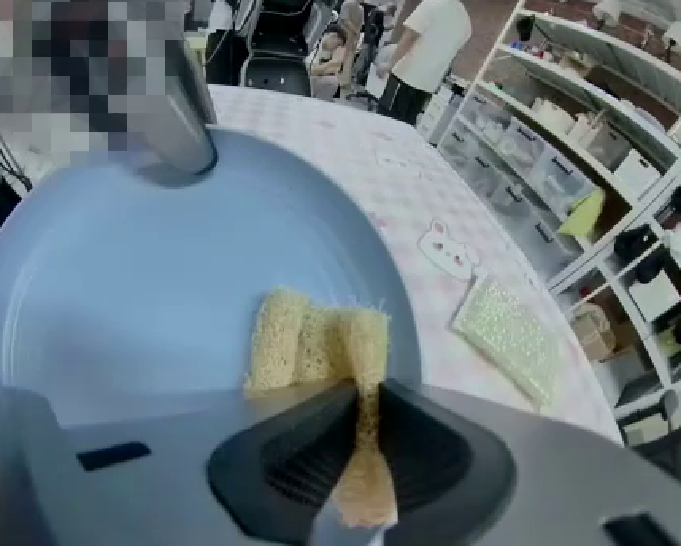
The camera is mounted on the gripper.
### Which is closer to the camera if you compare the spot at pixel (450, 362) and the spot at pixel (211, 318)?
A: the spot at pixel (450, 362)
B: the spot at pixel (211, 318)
B

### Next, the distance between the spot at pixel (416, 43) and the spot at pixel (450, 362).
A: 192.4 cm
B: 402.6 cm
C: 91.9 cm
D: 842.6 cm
A

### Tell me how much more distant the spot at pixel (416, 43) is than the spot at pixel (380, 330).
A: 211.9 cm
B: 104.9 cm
B

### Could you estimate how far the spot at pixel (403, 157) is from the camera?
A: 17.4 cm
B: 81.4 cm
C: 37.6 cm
C

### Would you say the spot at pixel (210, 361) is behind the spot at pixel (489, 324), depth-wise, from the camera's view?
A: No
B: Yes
A

